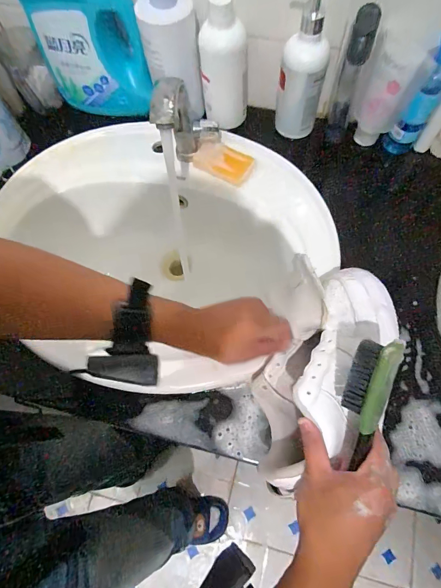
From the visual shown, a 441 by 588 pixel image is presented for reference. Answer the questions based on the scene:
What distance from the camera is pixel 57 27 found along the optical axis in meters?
0.503

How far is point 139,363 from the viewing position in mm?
325

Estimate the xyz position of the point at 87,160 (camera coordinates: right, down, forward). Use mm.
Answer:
(-222, -220, 564)

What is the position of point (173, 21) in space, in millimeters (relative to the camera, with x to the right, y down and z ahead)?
(-62, -366, 463)

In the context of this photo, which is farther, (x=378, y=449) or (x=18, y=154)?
(x=18, y=154)

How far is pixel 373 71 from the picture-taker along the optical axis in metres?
0.470

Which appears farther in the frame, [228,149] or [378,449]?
[228,149]

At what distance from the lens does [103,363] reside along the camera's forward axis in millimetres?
319

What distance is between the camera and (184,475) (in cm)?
103.1

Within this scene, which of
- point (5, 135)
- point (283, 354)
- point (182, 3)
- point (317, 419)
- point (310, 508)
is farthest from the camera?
point (5, 135)

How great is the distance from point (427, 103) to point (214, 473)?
3.549ft

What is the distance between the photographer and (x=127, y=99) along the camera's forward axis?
1.958ft

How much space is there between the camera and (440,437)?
382mm

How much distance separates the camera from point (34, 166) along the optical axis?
0.556m

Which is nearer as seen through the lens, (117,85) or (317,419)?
(317,419)

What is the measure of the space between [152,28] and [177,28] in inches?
1.35

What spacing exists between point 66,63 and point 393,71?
50.2 centimetres

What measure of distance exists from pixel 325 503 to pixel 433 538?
3.640 ft

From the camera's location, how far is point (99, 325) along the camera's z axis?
31.9 centimetres

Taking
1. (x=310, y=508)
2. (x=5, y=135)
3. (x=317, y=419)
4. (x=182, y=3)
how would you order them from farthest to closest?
(x=5, y=135) > (x=182, y=3) > (x=317, y=419) > (x=310, y=508)

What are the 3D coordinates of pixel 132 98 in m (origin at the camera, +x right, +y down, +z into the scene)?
(-0.154, -0.340, 0.596)

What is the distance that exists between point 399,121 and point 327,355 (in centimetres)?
39.8

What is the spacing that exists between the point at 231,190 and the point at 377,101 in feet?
0.829
